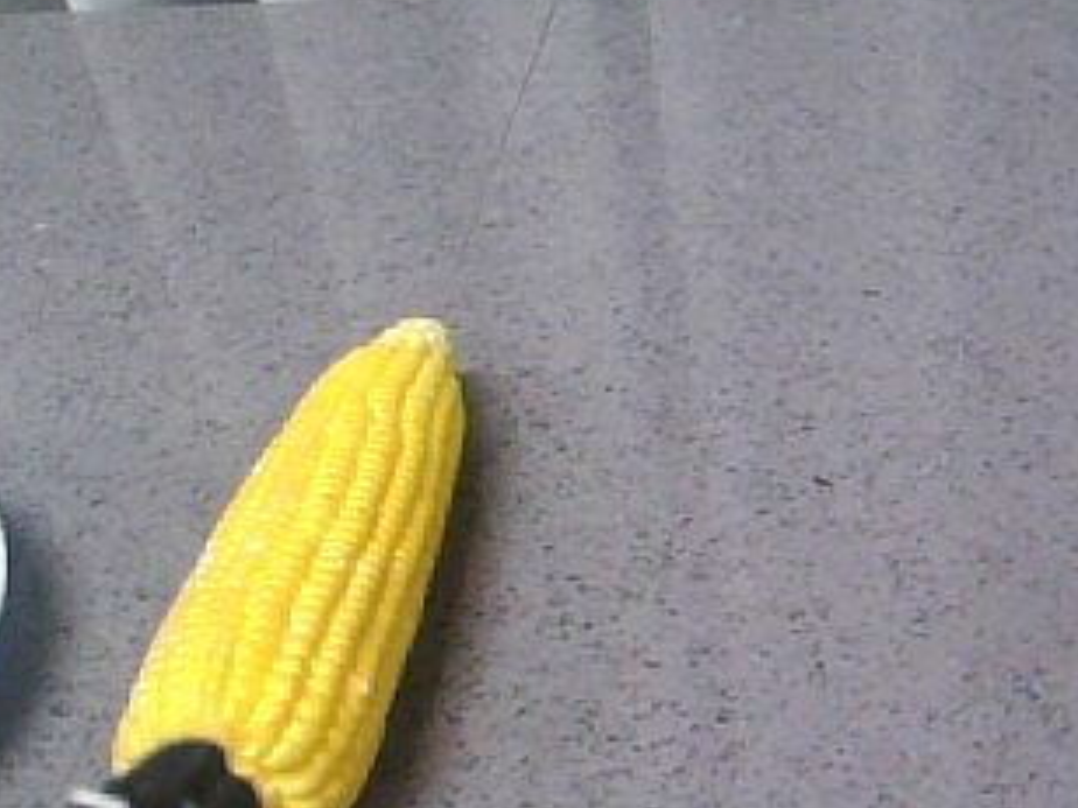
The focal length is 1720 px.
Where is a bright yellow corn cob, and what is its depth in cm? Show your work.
Pixel: (288, 631)
Edges: (221, 521), (419, 620)
Span in pixels = sqrt((419 - 221)^2 + (620 - 521)^2) = 221 px
Physical span: about 4.9 cm
Distance = focal length * physical span / span in pixels = 1720 * 4.9 / 221 = 38.1 cm
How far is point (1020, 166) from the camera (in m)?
0.599
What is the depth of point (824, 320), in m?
0.525
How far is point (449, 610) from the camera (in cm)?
42.6
